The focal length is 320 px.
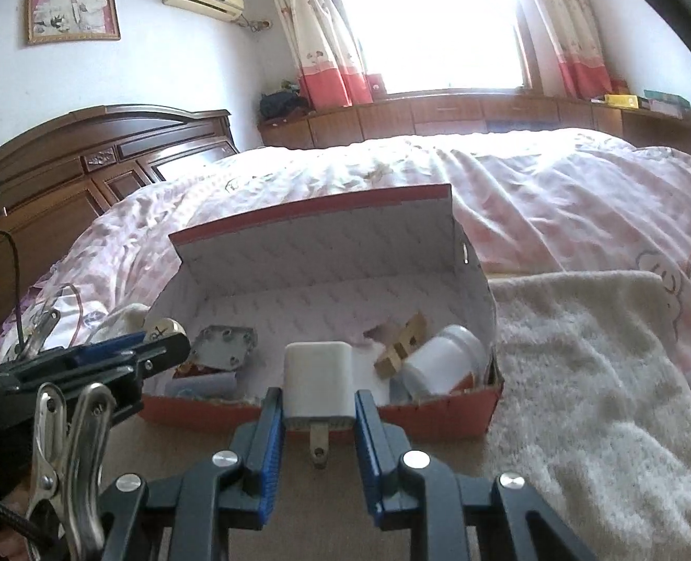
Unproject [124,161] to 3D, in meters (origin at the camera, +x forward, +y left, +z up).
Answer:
(1.078, 0.931, 0.551)

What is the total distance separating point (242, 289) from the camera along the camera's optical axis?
0.333 meters

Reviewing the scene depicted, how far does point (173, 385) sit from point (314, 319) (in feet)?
0.435

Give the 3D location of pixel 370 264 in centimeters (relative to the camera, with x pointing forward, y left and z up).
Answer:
(29.7, -2.4, 1.5)

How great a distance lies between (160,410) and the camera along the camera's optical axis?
0.193 metres

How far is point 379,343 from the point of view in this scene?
0.654 ft

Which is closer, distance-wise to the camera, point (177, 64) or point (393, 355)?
point (393, 355)

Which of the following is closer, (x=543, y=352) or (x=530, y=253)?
(x=543, y=352)

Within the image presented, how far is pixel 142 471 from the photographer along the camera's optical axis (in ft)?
0.588

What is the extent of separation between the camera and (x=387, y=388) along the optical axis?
0.171 meters

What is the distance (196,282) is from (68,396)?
0.265 m

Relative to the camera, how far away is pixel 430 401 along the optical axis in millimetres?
141

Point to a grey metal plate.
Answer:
[224, 353]

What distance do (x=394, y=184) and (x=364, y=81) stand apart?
92.38 inches

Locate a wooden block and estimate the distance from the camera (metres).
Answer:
(402, 348), 0.190 metres

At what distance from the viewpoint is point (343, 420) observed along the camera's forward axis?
0.331 ft

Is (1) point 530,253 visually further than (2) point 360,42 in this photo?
No

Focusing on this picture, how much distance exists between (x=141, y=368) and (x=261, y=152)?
1.283 m

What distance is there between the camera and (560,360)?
188 millimetres

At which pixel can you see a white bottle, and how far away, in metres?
[444,359], 0.169 metres

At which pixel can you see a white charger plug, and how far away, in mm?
(318, 385), 106 mm
